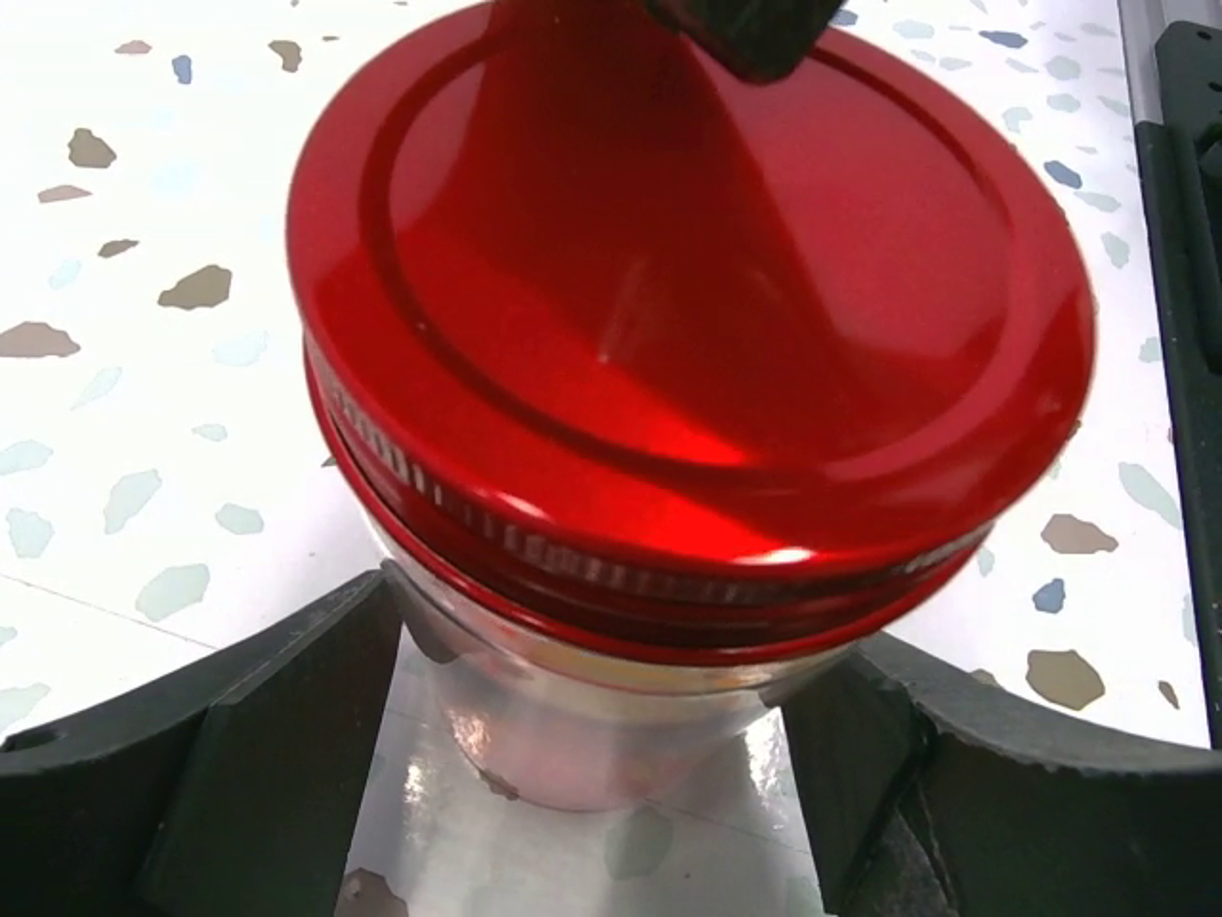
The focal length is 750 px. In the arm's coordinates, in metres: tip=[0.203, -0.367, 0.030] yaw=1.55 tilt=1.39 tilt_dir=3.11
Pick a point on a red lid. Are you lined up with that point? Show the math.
Red lid: pixel (669, 333)
Spot straight below the gripper: (582, 587)
Offset right in the picture ≈ 0.002 m
Offset up in the picture ≈ -0.021 m, after correcting for the viewing angle (in raw pixels, the point is above the landing spot)
Picture right, in the arm's axes = (cos(yaw), sin(yaw)) = (cos(1.55), sin(1.55)) = (0.021, 1.000)
Picture up, in the arm's axes = (-sin(yaw), cos(yaw)) = (-1.000, 0.021)
Move = offset right × picture right + offset up × picture up = 0.002 × (0.021, 1.000) + (-0.021) × (-1.000, 0.021) = (0.021, 0.002) m
Goal = tip + move = (0.203, -0.367) + (0.021, 0.002) = (0.224, -0.365) m
Length of the move = √(0.021² + 0.002²) = 0.021 m
Lined up (within 0.02 m)? 0.021 ≥ 0.02, so no
